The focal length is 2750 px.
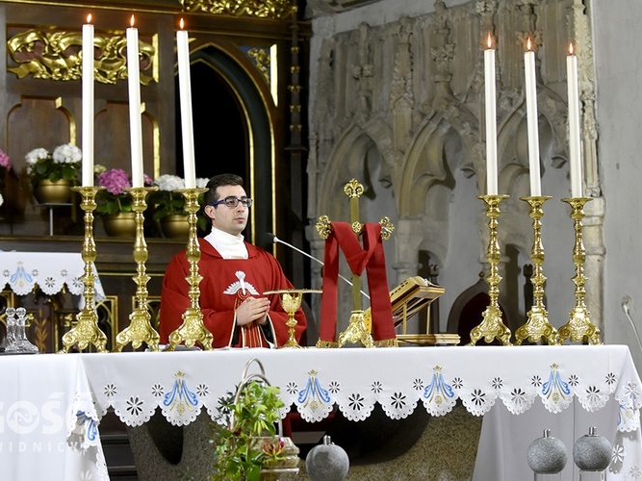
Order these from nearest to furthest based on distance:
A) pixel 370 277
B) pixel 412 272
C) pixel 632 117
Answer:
pixel 370 277 < pixel 632 117 < pixel 412 272

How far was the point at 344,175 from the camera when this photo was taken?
2228cm

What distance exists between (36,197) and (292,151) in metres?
4.39

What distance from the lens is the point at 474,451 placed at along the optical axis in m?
10.7

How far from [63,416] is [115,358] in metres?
0.24

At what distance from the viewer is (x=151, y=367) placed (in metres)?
8.75

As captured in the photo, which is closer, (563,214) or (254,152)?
(563,214)

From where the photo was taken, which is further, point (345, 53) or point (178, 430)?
point (345, 53)

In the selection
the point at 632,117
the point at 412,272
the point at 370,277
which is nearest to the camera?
the point at 370,277

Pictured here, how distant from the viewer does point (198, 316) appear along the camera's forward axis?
9.40 metres

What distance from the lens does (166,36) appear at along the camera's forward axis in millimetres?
20182

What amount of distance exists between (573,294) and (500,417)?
266 inches

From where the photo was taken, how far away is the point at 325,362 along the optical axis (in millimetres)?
9188

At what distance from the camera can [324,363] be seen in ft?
30.1

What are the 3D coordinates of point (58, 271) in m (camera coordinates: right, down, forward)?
(-1.59, 0.19, 16.68)

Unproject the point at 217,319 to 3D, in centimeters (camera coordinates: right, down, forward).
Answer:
(-43, 33, 1150)

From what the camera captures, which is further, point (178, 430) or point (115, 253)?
point (115, 253)

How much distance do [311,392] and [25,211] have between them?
10.3m

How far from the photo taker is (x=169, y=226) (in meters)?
19.7

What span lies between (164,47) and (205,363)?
11.4m

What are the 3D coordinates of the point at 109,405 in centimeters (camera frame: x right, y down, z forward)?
(-67, 52, 866)

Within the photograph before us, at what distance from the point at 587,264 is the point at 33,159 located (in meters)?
3.89

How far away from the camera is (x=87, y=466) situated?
8.49 m
